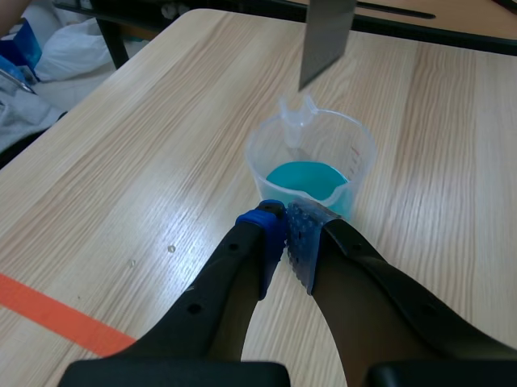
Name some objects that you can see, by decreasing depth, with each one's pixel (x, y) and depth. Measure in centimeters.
- white plastic bag: [73, 50]; 176.5 cm
- blue box: [20, 47]; 162.1 cm
- clear plastic measuring cup: [324, 156]; 28.6 cm

